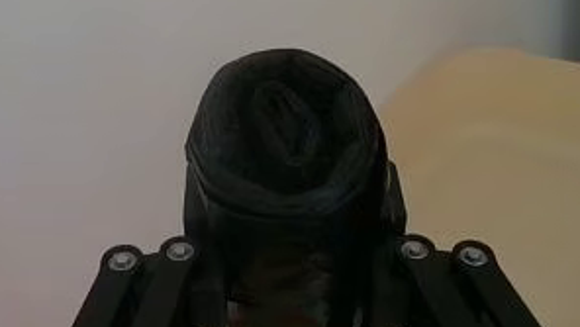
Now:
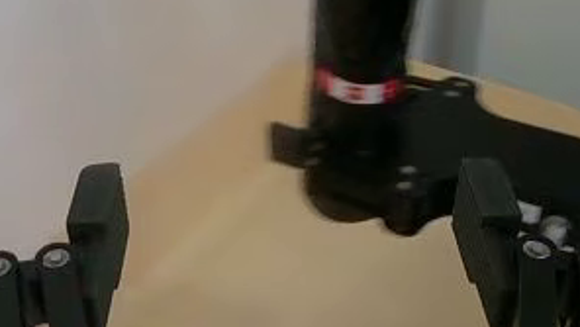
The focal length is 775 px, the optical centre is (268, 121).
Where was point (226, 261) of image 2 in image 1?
hidden
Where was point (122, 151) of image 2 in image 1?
hidden
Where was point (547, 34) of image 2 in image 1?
out of view
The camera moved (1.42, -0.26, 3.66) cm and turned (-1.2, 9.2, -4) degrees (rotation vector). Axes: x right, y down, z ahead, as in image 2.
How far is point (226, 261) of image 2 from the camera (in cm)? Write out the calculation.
In image 1: hidden, so can't triangulate
Estimated depth ≈ 56.5 cm
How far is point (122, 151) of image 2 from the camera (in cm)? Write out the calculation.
In image 1: hidden, so can't triangulate
Estimated depth ≈ 48.1 cm
